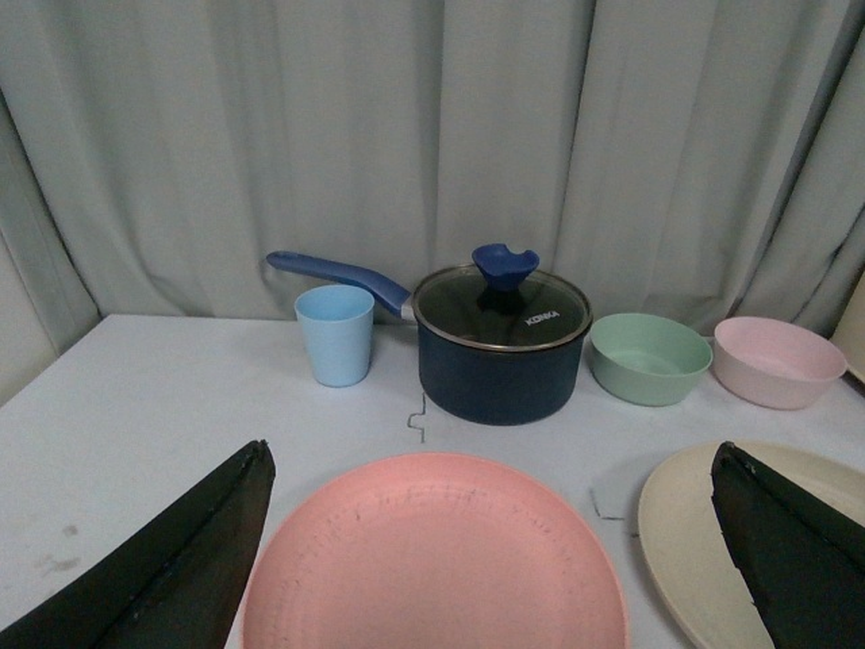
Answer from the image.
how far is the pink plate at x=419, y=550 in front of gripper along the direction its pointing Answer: approx. 176 millimetres
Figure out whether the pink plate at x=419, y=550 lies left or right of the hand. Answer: left
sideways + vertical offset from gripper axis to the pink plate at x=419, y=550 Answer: 18 millimetres left; 256 millimetres down
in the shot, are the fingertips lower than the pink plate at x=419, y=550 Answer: no
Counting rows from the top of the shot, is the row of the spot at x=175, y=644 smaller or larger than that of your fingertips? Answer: larger
